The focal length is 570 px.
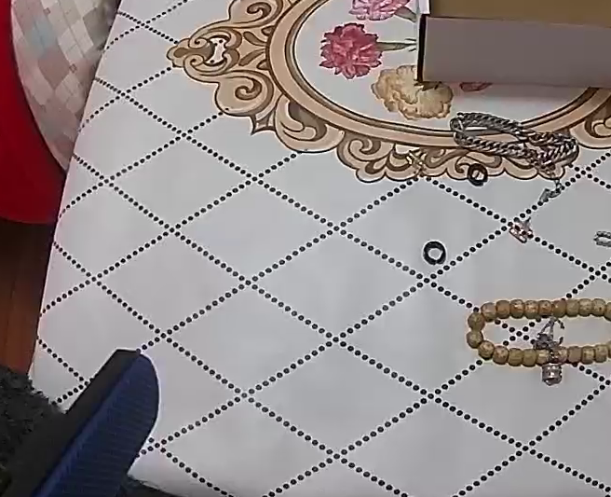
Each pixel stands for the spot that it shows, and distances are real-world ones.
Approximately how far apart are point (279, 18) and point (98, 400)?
1.144 ft

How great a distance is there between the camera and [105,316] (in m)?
0.338

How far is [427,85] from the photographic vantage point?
0.354 meters

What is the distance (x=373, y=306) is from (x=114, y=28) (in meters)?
0.292

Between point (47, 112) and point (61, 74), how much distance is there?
0.142 ft

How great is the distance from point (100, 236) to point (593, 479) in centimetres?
33.0

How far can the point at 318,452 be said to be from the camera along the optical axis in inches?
11.80

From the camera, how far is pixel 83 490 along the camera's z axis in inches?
3.31

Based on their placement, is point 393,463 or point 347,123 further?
point 347,123

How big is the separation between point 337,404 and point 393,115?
0.180m

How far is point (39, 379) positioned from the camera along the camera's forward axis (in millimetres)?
332

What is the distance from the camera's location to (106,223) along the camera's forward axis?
1.170 ft

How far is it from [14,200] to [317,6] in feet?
1.378

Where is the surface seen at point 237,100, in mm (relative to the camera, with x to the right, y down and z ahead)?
(-47, -97, 371)

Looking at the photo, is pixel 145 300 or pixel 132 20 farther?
pixel 132 20

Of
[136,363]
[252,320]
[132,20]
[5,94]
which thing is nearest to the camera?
[136,363]

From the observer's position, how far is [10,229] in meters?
0.875

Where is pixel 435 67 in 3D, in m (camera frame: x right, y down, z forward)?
(0.080, -0.113, 0.337)

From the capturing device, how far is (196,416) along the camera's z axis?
1.030ft

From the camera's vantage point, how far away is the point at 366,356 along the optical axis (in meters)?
0.311

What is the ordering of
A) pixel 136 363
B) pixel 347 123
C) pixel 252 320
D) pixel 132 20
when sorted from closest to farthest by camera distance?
pixel 136 363 → pixel 252 320 → pixel 347 123 → pixel 132 20

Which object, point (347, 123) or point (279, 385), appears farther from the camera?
point (347, 123)

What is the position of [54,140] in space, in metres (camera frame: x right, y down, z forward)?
(-0.232, -0.092, 0.481)
